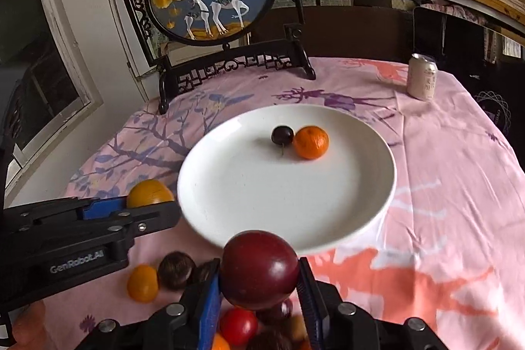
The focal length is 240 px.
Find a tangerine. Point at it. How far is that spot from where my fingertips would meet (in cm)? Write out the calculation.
Where the fingertips would meet: pixel (264, 270), depth ≈ 12.9 cm
Tangerine: pixel (311, 141), depth ≈ 27.4 cm
Ahead = object depth − fingertip depth = 27.4 − 12.9 = 14.5 cm
Right of the fingertips ≈ 5.8 cm
Down from the fingertips ≈ -11.2 cm
Straight-line distance = √(ahead² + right² + down²) = √(14.5² + 5.8² + (-11.2)²) = 19.2 cm
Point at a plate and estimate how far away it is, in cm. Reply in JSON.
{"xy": [236, 181], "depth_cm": 29.5}
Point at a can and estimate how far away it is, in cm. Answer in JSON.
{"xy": [422, 66], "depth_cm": 32.5}
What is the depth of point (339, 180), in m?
0.266
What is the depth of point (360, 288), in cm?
18.9
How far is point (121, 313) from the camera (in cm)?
20.6
